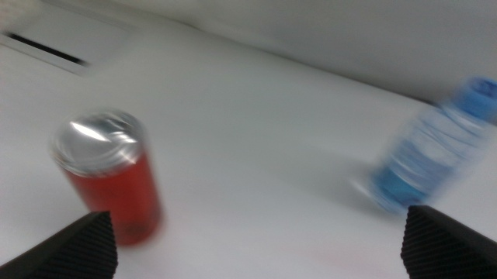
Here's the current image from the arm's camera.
Which half of a mirrored copy of this photo contains the can located at [99, 140], left or right?
A: right
B: left
Answer: A
If this photo were turned upside down, would the can located at [99, 140] show up to the right or left of the bottle located at [439, 146]?
A: left
B: right
Answer: B
